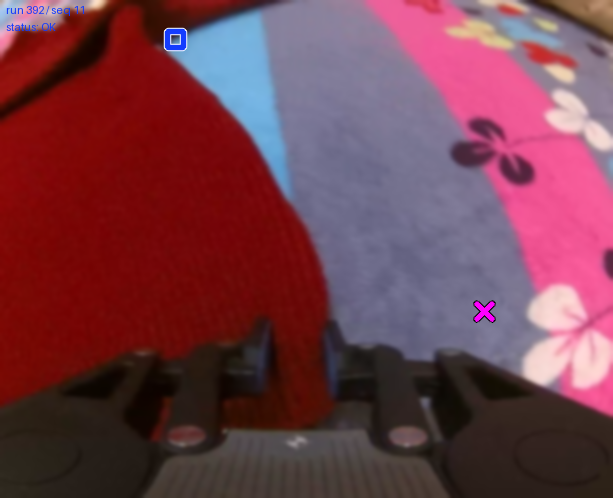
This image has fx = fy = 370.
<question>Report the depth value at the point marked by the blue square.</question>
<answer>33.8 cm</answer>
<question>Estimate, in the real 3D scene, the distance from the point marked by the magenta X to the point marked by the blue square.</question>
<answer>37.9 cm</answer>
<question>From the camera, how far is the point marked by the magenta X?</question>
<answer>17.3 cm</answer>
